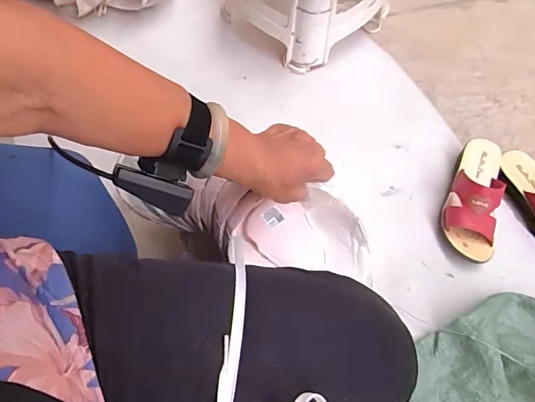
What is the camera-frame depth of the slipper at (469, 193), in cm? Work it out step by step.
Opposite edges: (483, 139), (462, 257)
Actual size across the line of sight ≈ 20.5 cm
Size in the image = √((483 - 462)² + (257 - 139)²) = 120 px
Focal length ≈ 410 px
Depth = focal length × actual size / size in the image = 410 × 20.5 / 120 = 70.0 cm
